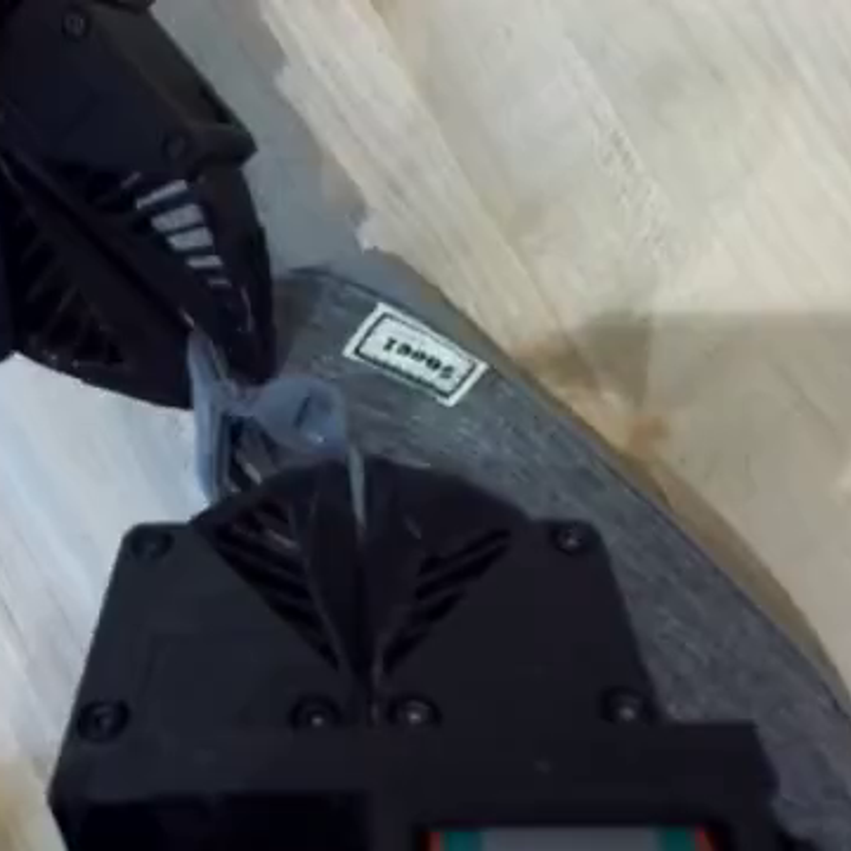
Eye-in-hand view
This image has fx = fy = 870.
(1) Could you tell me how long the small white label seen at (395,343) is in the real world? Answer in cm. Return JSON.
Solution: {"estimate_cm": 3.6}
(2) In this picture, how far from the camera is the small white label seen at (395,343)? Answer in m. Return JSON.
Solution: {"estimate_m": 0.242}
